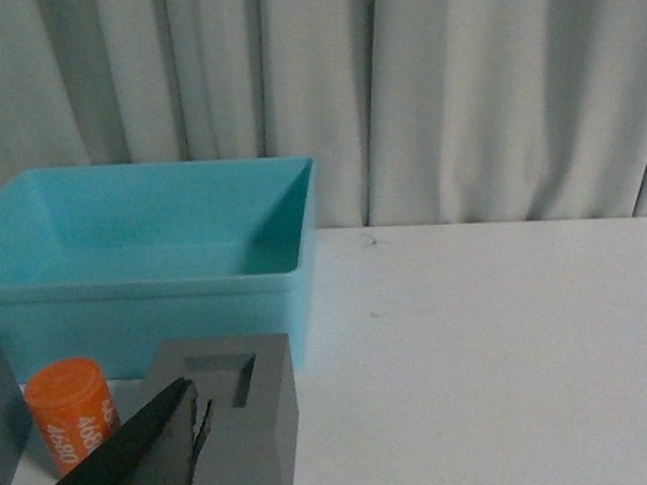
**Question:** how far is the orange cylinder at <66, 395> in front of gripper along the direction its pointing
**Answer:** Along the tool axis, the orange cylinder at <66, 395> sits beyond the tool tip by 187 mm.

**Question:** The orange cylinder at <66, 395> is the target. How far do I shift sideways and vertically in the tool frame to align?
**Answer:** To center the orange cylinder at <66, 395> on the tool axis, the gripper moves 190 mm left and 184 mm down.

